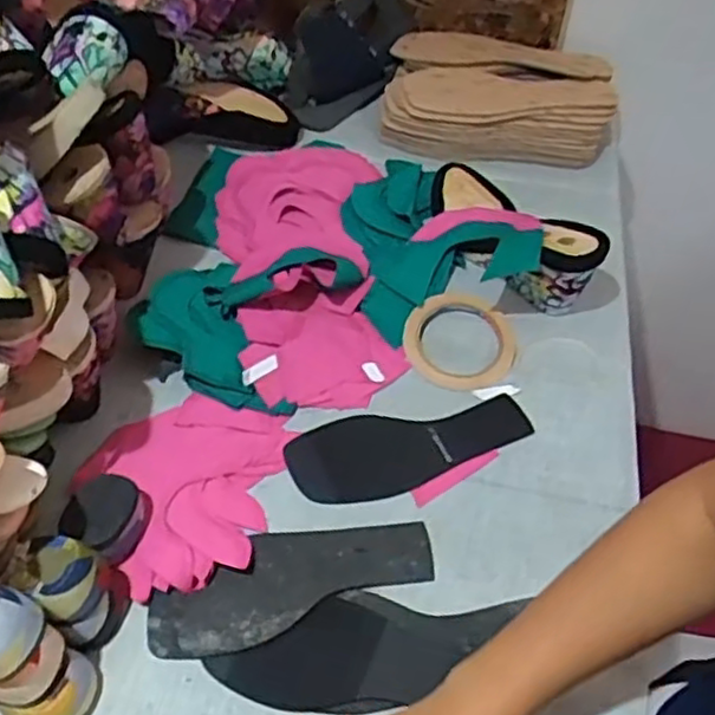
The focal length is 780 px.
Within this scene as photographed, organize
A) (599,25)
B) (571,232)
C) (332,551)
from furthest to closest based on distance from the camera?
(599,25) > (571,232) > (332,551)

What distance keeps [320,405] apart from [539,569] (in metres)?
0.225

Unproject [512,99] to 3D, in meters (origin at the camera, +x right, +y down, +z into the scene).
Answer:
(0.176, -0.293, 0.880)

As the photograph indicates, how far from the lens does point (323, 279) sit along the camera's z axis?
766mm

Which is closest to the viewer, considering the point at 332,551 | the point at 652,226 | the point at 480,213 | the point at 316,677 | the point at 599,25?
the point at 316,677

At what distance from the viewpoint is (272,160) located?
87.0 centimetres

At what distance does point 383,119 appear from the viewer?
0.908m

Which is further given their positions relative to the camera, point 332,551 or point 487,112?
point 487,112

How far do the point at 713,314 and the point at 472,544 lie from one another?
0.871 metres

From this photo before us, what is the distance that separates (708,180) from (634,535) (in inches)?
33.29

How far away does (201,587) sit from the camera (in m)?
0.573

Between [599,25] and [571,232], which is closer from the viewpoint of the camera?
[571,232]

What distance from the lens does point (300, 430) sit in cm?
67.2

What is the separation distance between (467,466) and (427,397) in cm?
7.6

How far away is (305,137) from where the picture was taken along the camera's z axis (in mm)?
923

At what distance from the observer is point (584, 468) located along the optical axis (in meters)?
0.644

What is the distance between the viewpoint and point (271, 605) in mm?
568

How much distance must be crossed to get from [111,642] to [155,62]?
56.2 cm

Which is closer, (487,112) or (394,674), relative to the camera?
(394,674)

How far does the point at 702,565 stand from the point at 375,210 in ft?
1.619

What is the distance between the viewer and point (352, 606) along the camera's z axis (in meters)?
0.570

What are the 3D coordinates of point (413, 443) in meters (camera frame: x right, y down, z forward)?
(0.047, 0.072, 0.661)

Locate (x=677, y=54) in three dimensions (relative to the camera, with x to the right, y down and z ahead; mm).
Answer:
(411, -389, 992)
